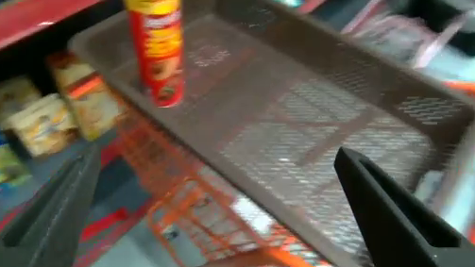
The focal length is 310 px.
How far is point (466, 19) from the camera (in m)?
1.373
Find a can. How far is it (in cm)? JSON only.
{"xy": [154, 8], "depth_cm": 37.7}
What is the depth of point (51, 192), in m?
0.093
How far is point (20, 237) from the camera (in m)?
0.078
